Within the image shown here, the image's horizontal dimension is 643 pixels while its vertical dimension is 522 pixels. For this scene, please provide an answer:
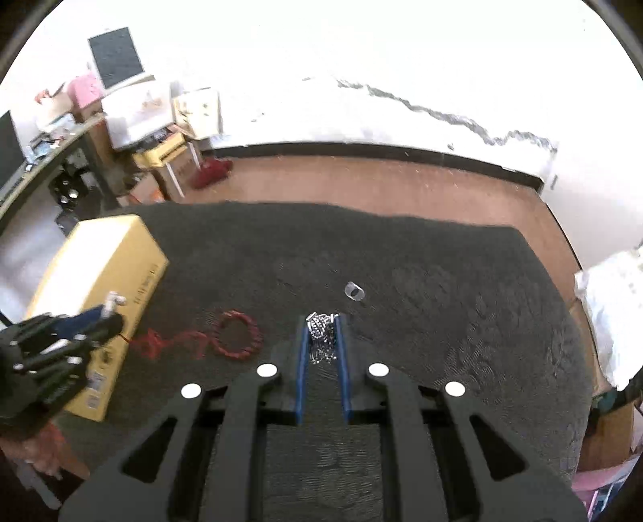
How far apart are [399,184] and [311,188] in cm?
47.1

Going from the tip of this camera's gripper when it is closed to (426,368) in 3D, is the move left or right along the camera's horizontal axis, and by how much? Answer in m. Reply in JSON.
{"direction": "right", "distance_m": 0.113}

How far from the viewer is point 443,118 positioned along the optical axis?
1.115 meters

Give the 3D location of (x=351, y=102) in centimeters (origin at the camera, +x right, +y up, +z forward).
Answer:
(16.0, 91.5, 117.4)

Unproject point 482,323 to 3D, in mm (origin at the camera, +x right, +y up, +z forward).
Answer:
(203, -77, 261)

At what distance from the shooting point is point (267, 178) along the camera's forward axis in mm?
1359

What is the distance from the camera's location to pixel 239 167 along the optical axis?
58.80 inches

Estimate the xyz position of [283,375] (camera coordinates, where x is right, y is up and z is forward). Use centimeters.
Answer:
(-1.3, -3.6, 7.4)

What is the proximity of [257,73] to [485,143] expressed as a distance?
1433 mm

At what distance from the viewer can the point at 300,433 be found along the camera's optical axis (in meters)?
0.202

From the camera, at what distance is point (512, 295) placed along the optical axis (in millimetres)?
280

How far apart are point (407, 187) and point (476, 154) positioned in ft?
1.888

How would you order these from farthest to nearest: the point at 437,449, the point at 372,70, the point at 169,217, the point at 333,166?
the point at 333,166 → the point at 372,70 → the point at 169,217 → the point at 437,449

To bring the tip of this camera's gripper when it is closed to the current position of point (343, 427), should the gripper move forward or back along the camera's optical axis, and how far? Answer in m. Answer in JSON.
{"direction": "forward", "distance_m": 0.076}

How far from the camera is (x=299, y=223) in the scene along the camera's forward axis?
15.75 inches

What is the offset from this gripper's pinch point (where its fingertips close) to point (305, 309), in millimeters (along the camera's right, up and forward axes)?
(-23, -19, 168)

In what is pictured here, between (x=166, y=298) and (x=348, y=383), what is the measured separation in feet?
1.145

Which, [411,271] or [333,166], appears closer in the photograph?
[411,271]

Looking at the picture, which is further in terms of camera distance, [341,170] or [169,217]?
[341,170]

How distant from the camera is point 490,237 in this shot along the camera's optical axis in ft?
1.165

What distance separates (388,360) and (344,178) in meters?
1.190

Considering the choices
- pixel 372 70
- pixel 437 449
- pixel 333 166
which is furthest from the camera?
pixel 333 166

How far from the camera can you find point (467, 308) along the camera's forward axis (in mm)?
278

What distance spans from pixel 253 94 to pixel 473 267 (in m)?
1.513

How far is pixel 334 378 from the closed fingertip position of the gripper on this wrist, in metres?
0.140

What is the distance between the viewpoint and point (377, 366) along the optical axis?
7.6cm
